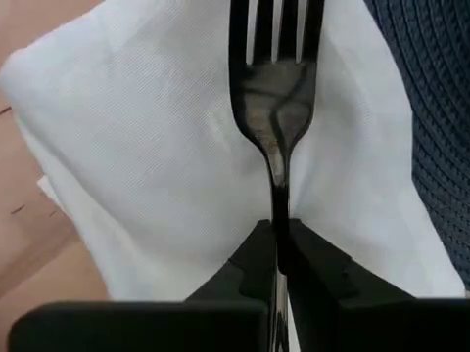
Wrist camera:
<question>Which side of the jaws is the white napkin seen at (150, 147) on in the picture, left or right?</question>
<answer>Left</answer>
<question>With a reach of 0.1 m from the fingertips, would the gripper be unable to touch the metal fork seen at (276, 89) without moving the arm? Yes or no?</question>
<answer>No</answer>
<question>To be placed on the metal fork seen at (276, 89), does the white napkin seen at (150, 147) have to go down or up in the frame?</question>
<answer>Up</answer>
